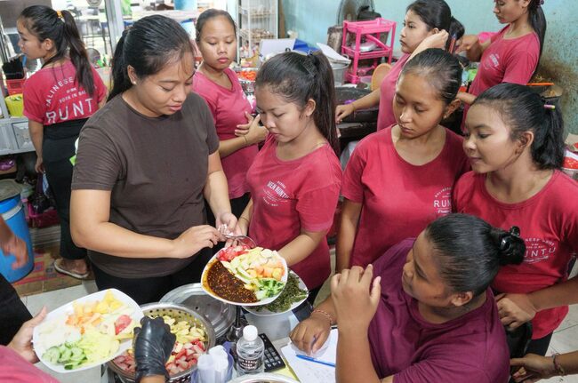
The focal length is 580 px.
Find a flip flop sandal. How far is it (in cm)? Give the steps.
Pixel: (68, 272)
Opposite edges: (54, 264), (85, 278)
Size in pixels = sqrt((85 - 54)**2 + (278 - 264)**2) = 34 px
True size ~ 18.7 cm
Depth = focal length * true size / size in pixels = 580 * 18.7 / 34 = 319.0 cm
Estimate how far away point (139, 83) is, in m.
1.618
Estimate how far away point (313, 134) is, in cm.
186.6
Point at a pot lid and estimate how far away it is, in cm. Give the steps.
Pixel: (204, 306)
Opposite edges: (172, 290), (233, 323)
Size in pixels = sqrt((233 - 172)**2 + (323 - 290)**2) = 69 px
True size ~ 20.9 cm
Depth = focal length * true size / size in pixels = 580 * 20.9 / 69 = 175.7 cm
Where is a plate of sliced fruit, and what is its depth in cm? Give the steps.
Pixel: (86, 331)
Opposite edges: (37, 355), (140, 307)
Size in pixels = sqrt((140 - 37)**2 + (355 - 307)**2) = 114 px
True size ~ 29.0 cm
Depth = focal length * true size / size in pixels = 580 * 29.0 / 114 = 147.5 cm
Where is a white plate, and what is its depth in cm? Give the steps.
Pixel: (70, 310)
Opposite edges: (35, 351), (137, 304)
Size in pixels = sqrt((137 - 35)**2 + (351 - 304)**2) = 112 px
True size ~ 30.1 cm
Depth = focal length * true size / size in pixels = 580 * 30.1 / 112 = 155.9 cm
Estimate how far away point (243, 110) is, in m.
2.480
